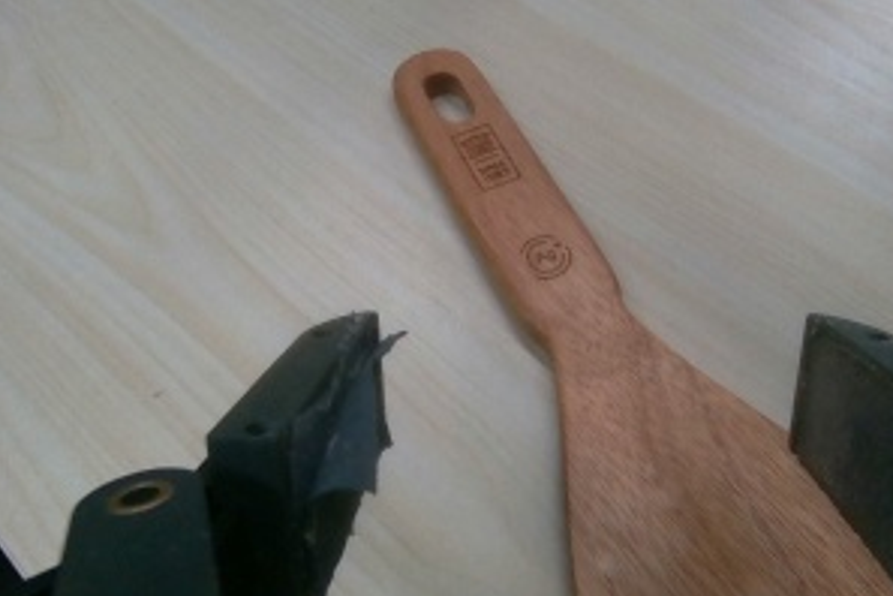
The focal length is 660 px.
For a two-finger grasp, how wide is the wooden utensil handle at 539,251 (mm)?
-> 25 millimeters.
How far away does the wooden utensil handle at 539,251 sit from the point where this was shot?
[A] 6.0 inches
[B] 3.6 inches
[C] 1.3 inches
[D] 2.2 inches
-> [A]
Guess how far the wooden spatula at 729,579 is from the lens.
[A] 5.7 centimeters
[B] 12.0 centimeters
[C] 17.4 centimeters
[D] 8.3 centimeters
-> [B]
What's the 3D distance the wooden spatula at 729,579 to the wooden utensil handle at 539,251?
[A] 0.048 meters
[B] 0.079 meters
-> [B]
